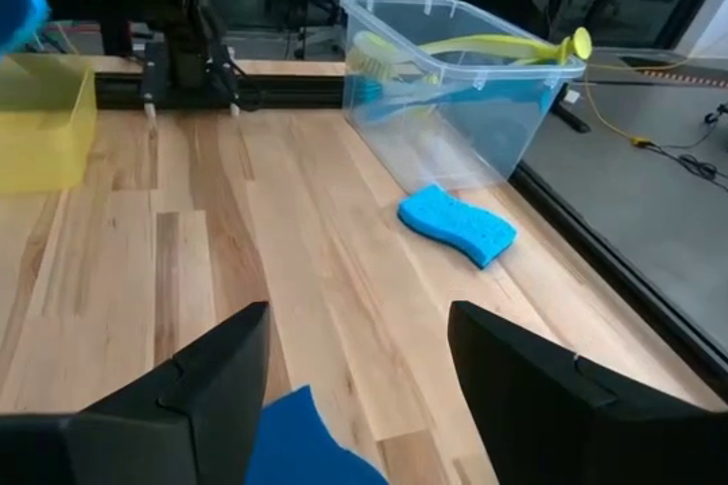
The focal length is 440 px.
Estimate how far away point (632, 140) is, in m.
2.837
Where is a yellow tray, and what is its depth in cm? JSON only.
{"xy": [0, 142], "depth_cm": 37.5}
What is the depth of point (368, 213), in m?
0.454
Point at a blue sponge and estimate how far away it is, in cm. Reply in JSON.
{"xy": [459, 224], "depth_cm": 42.9}
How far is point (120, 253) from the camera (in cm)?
36.8
